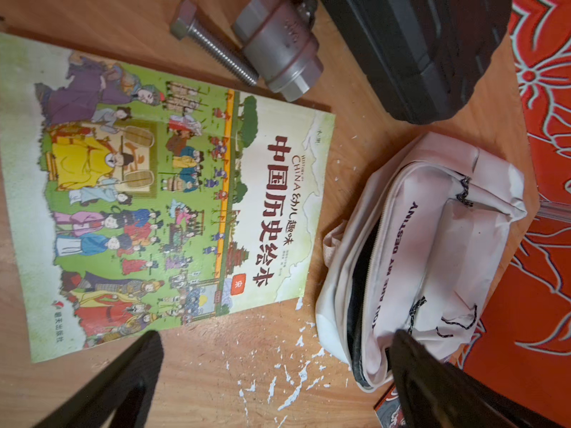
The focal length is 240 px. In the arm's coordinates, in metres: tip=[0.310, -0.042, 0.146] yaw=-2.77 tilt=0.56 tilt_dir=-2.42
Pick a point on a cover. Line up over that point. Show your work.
Cover: pixel (162, 173)
Where the gripper would land: (196, 234)
Gap right in the picture ≈ -0.020 m
Gap up in the picture ≈ 0.048 m
Picture right, in the arm's axes = (cos(yaw), sin(yaw)) = (cos(-2.77), sin(-2.77)) = (-0.932, -0.363)
Picture up, in the arm's axes = (-sin(yaw), cos(yaw)) = (0.363, -0.932)
Move = gap right × picture right + gap up × picture up = -0.020 × (-0.932, -0.363) + 0.048 × (0.363, -0.932) = (0.036, -0.037) m
Target = tip + move = (0.310, -0.042) + (0.036, -0.037) = (0.346, -0.079) m
Distance to move = √(0.036² + (-0.037)²) = 0.052 m
Lined up before moving (within 0.02 m)? 0.052 ≥ 0.02, so no
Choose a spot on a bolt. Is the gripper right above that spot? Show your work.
Bolt: pixel (186, 25)
Where the gripper would land: (196, 234)
Gap right in the picture ≈ 0.003 m
Gap up in the picture ≈ 0.135 m
Picture right, in the arm's axes = (cos(yaw), sin(yaw)) = (cos(-2.77), sin(-2.77)) = (-0.932, -0.363)
Picture up, in the arm's axes = (-sin(yaw), cos(yaw)) = (0.363, -0.932)
Move = gap right × picture right + gap up × picture up = 0.003 × (-0.932, -0.363) + 0.135 × (0.363, -0.932) = (0.046, -0.127) m
Target = tip + move = (0.310, -0.042) + (0.046, -0.127) = (0.356, -0.169) m
Distance to move = √(0.046² + (-0.127)²) = 0.135 m
Lined up (within 0.02 m)? 0.135 ≥ 0.02, so no
